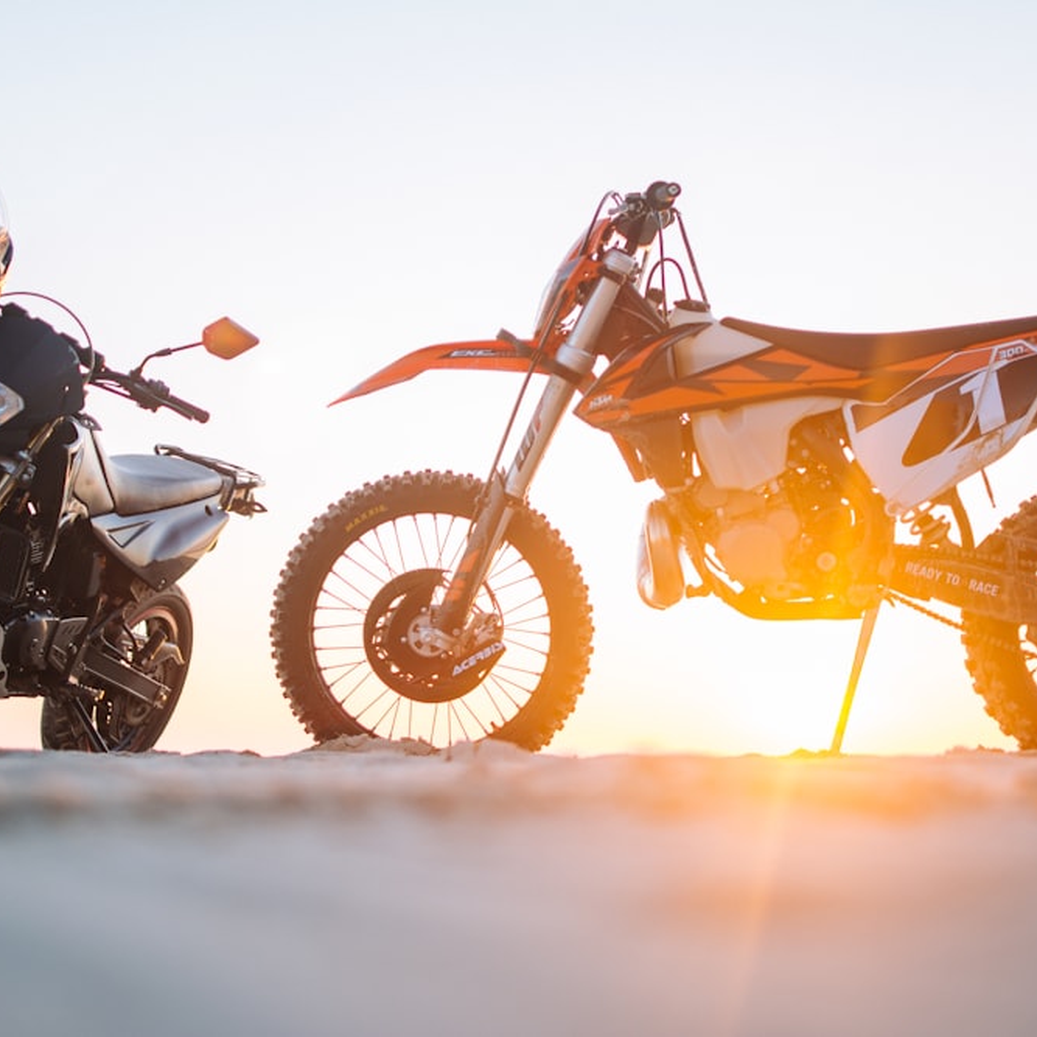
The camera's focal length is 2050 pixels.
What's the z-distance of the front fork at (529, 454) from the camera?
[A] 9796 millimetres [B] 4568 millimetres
B

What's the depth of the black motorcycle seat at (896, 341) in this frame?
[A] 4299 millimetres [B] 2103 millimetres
A

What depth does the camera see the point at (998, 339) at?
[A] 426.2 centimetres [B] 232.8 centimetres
A

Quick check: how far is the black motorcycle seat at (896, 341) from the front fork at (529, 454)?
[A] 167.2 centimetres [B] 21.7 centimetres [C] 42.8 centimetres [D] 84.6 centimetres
D

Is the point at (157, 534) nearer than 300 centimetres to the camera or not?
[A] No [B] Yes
A

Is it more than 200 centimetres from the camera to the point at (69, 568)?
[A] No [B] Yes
B

